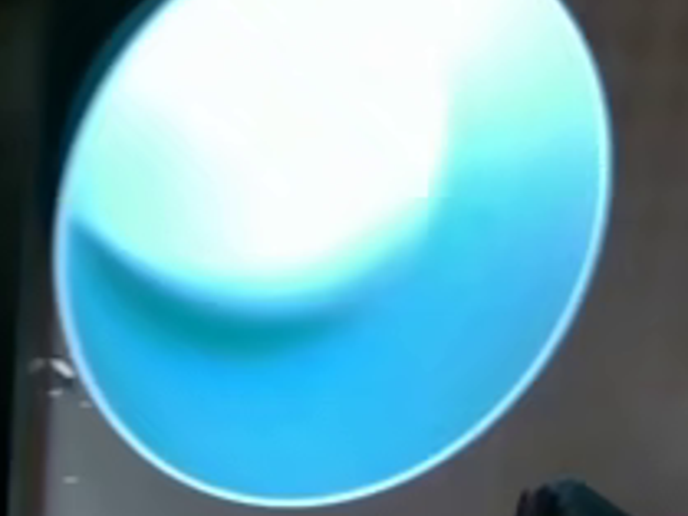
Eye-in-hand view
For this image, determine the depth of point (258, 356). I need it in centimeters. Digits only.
25.2
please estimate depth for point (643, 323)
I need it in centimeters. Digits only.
32.6
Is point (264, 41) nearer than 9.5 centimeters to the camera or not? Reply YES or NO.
NO
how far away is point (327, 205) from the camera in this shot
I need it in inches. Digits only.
10.0
